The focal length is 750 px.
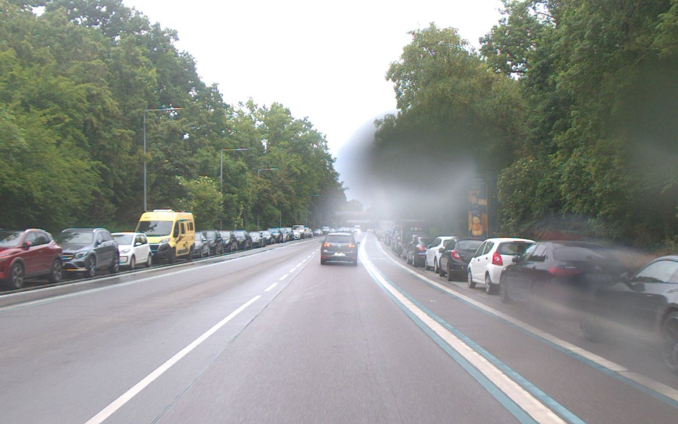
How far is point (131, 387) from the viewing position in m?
7.39

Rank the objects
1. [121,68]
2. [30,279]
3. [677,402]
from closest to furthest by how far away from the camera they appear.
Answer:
1. [677,402]
2. [30,279]
3. [121,68]

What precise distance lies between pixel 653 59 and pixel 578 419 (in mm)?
22231

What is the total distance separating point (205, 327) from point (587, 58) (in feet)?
62.3

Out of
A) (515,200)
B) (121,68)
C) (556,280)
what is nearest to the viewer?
(556,280)

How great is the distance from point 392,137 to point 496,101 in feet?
20.3

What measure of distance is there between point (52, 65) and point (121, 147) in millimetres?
5939

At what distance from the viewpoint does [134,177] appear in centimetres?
4268

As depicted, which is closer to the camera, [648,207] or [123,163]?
[648,207]

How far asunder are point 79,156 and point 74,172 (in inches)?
54.7

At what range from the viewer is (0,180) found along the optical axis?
2748 centimetres

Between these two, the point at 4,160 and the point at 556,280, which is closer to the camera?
the point at 556,280

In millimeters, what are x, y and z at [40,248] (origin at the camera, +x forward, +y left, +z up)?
(22247, 8837, -1025)

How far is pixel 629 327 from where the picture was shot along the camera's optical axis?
1029 cm

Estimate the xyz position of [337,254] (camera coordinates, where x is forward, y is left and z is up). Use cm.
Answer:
(3387, 8, -182)

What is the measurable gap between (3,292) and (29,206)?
40.6ft

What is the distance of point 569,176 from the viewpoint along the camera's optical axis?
97.9 feet

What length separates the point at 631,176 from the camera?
25407 mm

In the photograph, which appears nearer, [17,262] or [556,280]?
[556,280]

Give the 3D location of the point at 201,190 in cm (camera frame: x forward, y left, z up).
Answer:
(6014, 1103, 163)

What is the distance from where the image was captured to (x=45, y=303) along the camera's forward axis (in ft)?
54.6

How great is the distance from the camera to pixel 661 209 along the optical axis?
89.3 feet

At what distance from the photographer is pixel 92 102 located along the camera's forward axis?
37.7 meters
